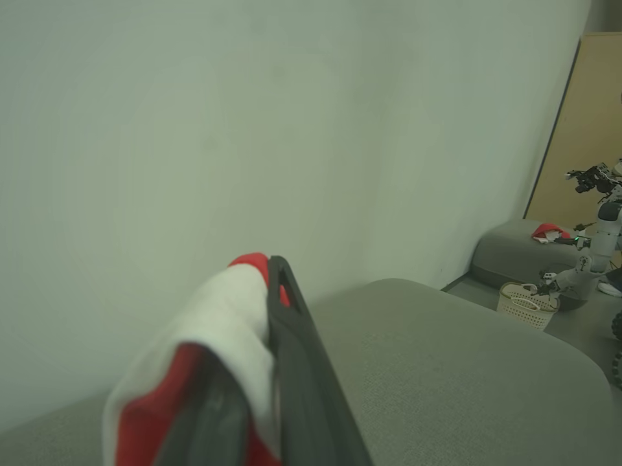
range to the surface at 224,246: 18.4 inches
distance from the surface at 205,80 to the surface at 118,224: 7.9 inches
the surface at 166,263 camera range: 16.3 inches
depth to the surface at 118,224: 14.0 inches
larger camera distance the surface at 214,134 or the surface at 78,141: the surface at 214,134
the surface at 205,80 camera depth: 15.0 inches
